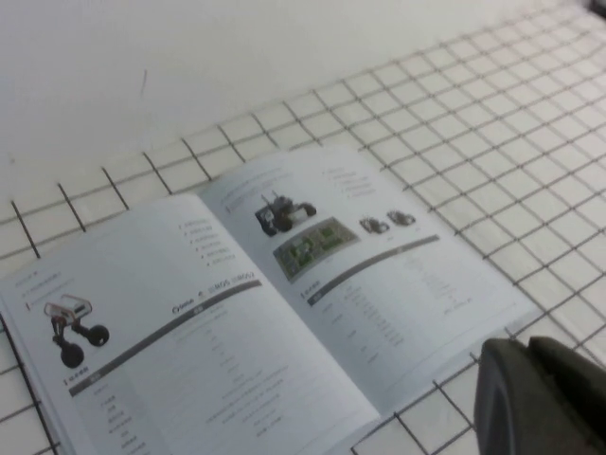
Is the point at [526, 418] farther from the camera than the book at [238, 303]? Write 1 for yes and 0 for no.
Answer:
0
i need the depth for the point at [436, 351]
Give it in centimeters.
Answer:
About 49.6cm
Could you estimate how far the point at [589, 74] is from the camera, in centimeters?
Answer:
About 87.6cm
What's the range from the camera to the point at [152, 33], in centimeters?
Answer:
About 55.4cm
